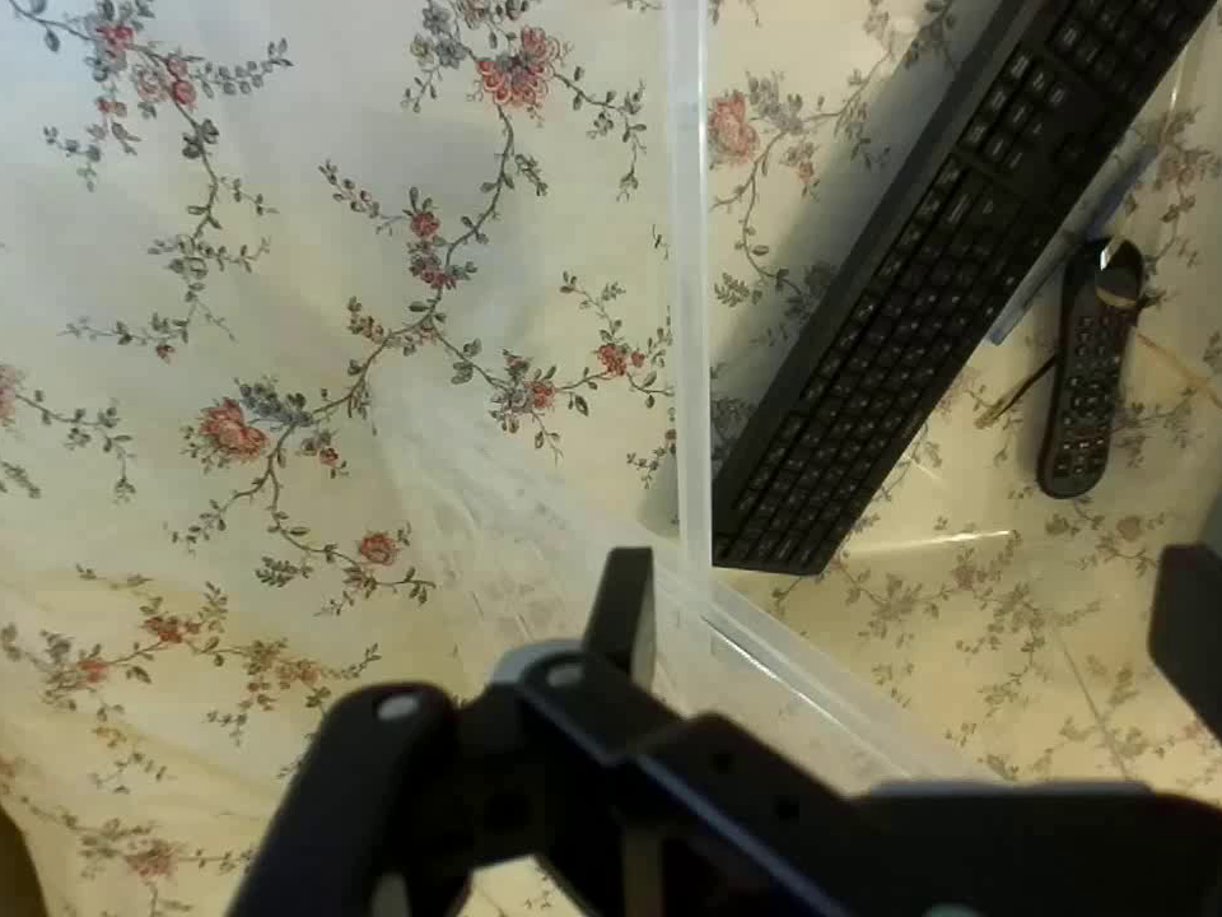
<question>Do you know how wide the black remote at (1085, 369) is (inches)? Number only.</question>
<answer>2.0</answer>
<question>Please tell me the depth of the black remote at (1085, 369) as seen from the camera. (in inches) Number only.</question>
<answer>24.6</answer>
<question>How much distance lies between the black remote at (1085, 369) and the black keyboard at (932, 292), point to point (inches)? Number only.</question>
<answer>5.1</answer>
